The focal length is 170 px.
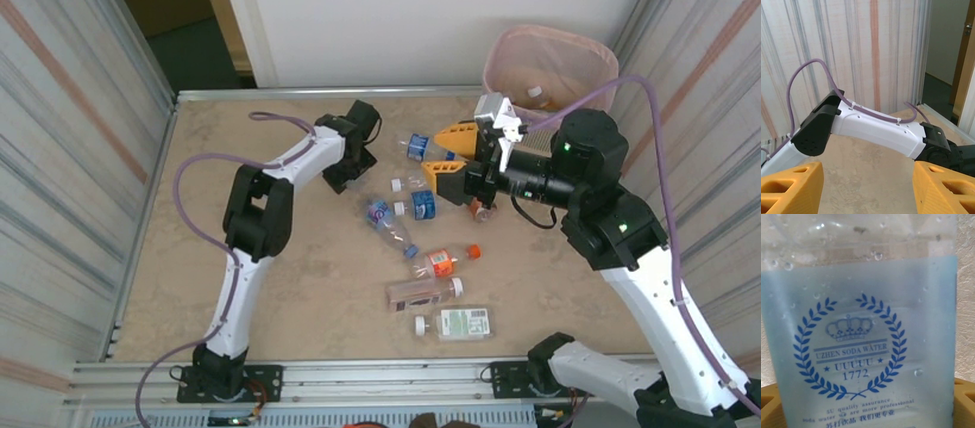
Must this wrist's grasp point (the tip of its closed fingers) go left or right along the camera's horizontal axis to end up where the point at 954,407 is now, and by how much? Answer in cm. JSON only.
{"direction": "right", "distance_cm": 3.3}

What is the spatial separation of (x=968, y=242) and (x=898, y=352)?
0.086 meters

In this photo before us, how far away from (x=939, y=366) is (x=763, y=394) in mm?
71

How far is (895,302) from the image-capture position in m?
0.055

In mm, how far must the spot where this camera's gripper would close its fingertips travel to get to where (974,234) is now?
104

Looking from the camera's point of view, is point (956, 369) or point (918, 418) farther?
point (956, 369)

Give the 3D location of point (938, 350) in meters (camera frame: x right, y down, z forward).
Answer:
(0.024, 0.010, 0.060)

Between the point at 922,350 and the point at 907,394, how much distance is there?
0.053 feet

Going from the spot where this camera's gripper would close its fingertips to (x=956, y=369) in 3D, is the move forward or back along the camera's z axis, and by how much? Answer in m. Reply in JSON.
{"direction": "forward", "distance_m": 0.024}

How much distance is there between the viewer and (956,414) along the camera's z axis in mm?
65

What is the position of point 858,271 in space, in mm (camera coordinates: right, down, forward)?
(-3, -15, 53)

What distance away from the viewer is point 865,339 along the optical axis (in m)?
0.055

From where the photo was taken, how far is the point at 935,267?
0.183 feet

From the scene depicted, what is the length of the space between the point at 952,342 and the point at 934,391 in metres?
0.019

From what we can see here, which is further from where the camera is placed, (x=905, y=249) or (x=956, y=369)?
(x=956, y=369)

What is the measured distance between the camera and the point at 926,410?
0.200 feet

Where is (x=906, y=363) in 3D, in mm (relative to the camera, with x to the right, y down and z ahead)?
(13, 14, 58)

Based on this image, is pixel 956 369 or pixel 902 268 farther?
pixel 956 369

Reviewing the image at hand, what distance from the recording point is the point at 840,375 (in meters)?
0.055

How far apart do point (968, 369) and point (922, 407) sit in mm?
77

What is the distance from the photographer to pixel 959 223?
0.097 meters

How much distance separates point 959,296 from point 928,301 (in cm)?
6.3

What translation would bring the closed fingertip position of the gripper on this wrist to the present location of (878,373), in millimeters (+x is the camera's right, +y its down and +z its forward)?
(4, -16, -37)

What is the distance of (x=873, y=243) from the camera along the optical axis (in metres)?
0.055

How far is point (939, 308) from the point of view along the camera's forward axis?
0.058m
